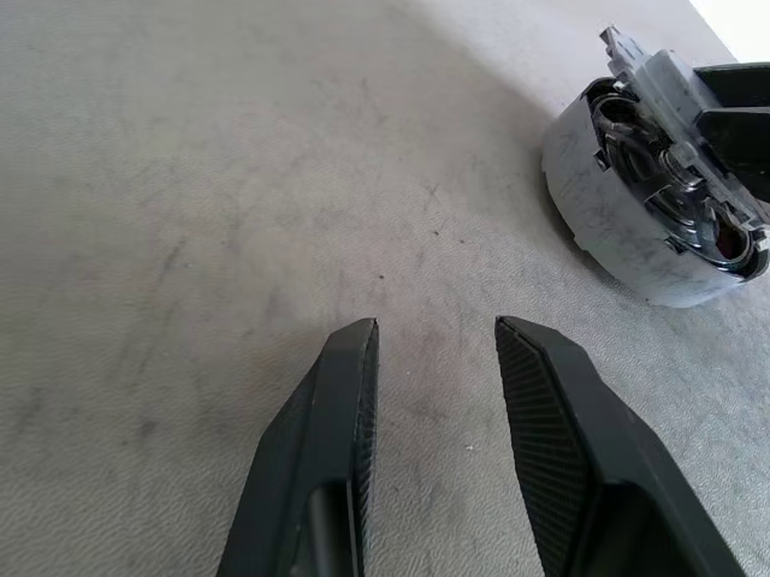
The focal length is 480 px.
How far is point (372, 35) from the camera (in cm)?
18.0
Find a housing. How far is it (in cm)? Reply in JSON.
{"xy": [614, 203], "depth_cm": 15.9}
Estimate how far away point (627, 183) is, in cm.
15.8
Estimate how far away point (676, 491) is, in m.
0.060
